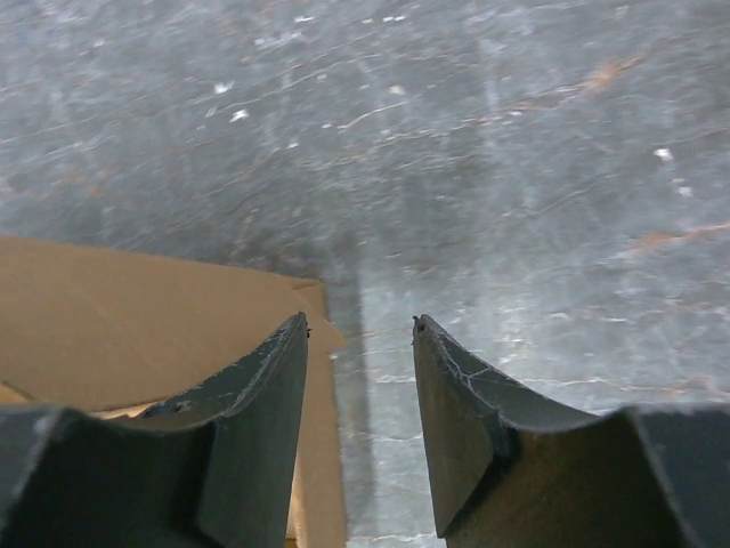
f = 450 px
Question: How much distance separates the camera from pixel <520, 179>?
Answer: 0.269 metres

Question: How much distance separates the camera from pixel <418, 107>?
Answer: 0.281 metres

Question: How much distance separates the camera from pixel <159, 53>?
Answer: 0.323 metres

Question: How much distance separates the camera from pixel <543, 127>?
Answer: 0.265 metres

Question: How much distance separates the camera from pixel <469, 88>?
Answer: 0.274 metres

